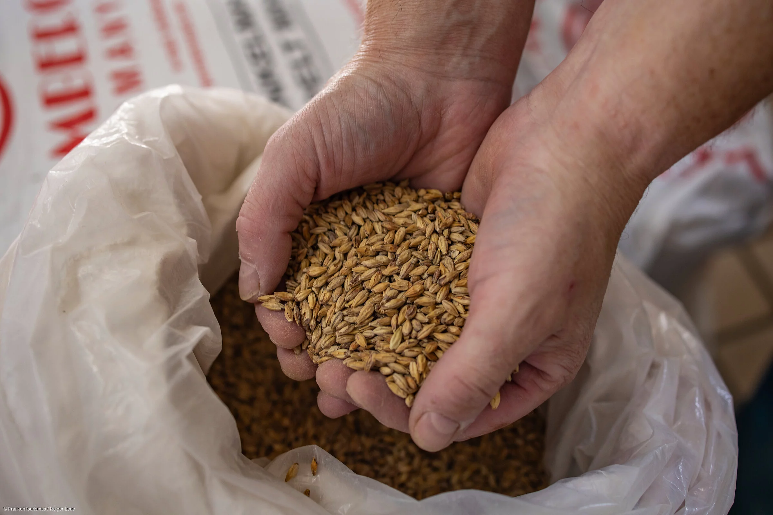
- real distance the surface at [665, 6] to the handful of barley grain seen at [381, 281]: 14 centimetres.
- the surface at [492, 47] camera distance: 33 centimetres.
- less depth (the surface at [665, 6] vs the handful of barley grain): The surface at [665, 6].
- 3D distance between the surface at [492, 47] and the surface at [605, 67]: 9 centimetres.
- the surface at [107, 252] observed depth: 27 centimetres.
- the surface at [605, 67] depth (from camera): 25 centimetres.
